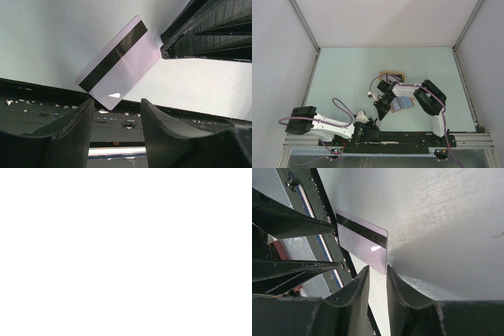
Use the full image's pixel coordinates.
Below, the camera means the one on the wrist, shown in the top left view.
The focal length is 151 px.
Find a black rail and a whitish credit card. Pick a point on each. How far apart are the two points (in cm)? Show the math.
Black rail: at (22, 105), depth ≈ 12.2 cm
Whitish credit card: at (119, 63), depth ≈ 14.9 cm
Gap in the image plane ≈ 8.9 cm
Depth gap = 14.9 − 12.2 = 2.7 cm
Distance = √(gap in the image plane² + depth gap²) = √(8.9² + 2.7²) = 9.3 cm
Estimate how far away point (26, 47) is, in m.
0.111
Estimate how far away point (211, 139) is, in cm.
4.0
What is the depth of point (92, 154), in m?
0.172
